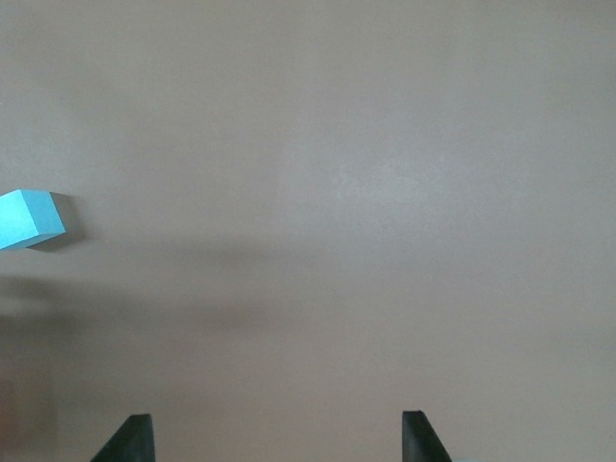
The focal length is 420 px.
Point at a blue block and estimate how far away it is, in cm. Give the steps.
Pixel: (19, 218)
Edges: (9, 192), (29, 244)
Span in pixels = √((29 − 9)² + (244 − 192)²) = 56 px
Actual span ≈ 6.6 cm
Depth = focal length × actual span / span in pixels = 420 × 6.6 / 56 = 49.5 cm
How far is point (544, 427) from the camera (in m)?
0.605
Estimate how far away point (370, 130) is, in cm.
55.5
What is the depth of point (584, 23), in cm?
54.0
